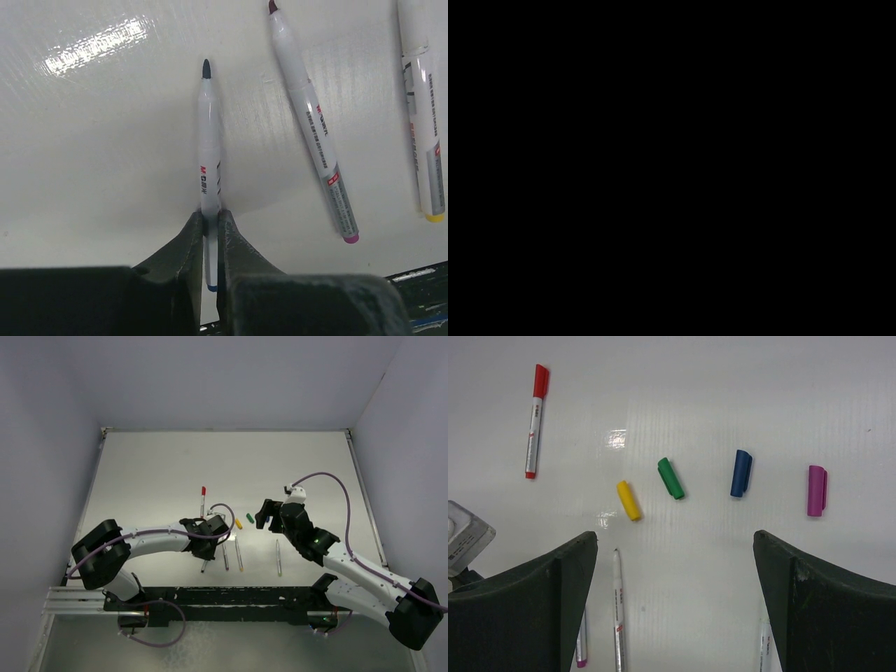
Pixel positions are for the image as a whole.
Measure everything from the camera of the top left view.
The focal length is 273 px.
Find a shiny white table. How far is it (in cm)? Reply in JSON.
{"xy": [91, 140], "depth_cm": 12.2}
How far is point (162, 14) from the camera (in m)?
0.099
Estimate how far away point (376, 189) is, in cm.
14.8
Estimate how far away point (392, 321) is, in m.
0.032
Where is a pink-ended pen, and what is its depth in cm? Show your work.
Pixel: (315, 126)
Edges: (300, 125), (323, 117)
Span in pixels = sqrt((323 - 300)^2 + (125 - 117)^2) = 24 px
Real span: about 1.1 cm
Depth = focal length * real span / span in pixels = 273 * 1.1 / 24 = 12.5 cm
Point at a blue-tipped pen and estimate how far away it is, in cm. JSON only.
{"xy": [209, 168], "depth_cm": 12.6}
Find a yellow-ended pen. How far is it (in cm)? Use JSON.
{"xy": [423, 119], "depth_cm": 12.1}
